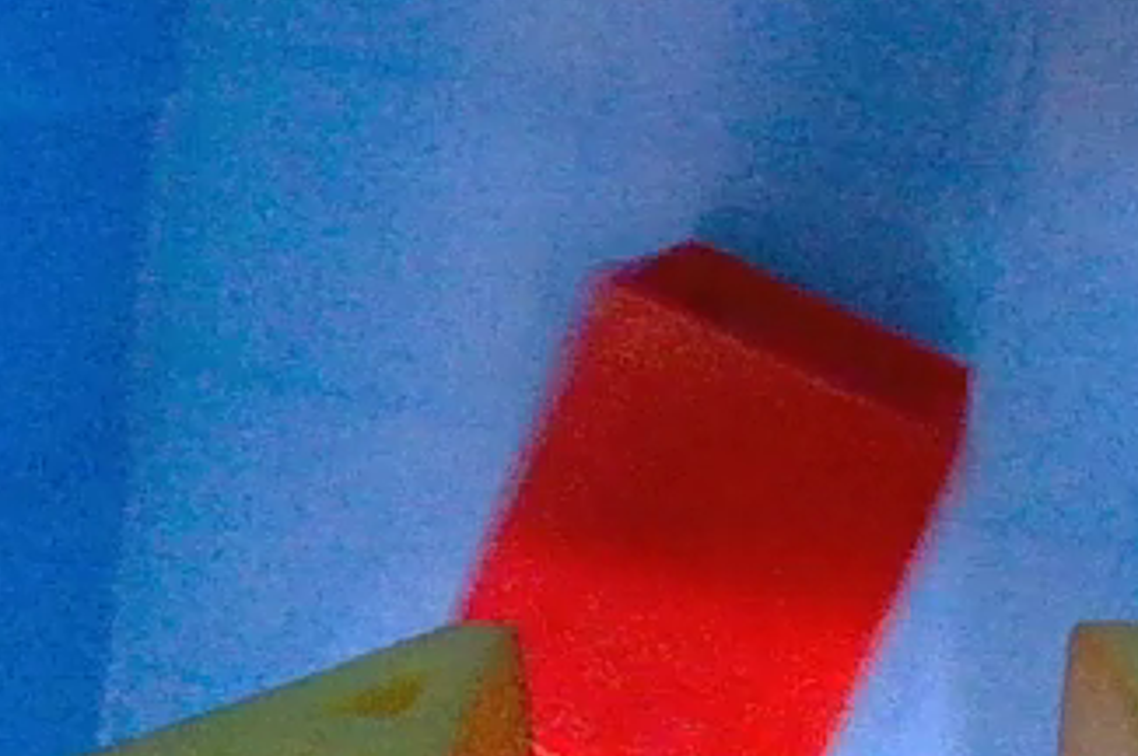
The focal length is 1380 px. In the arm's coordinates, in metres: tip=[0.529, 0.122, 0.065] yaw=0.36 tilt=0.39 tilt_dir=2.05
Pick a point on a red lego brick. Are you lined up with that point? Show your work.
Red lego brick: pixel (719, 558)
Going straight down, the gripper lands at: (804, 610)
Offset right in the image: about -0.007 m
Offset up in the image: about 0.004 m
Image right, in the arm's axes = (cos(yaw), sin(yaw)) = (cos(0.36), sin(0.36)) = (0.936, 0.352)
Image up, in the arm's axes = (-sin(yaw), cos(yaw)) = (-0.352, 0.936)
Move = offset right * image right + offset up * image up = -0.007 * (0.936, 0.352) + 0.004 * (-0.352, 0.936) = (-0.008, 0.001) m
Target = tip + move = (0.529, 0.122) + (-0.008, 0.001) = (0.521, 0.123) m
Length of the move = sqrt((-0.008)^2 + 0.001^2) = 0.008 m
Lined up (within 0.02 m)? 0.008 < 0.02, so yes
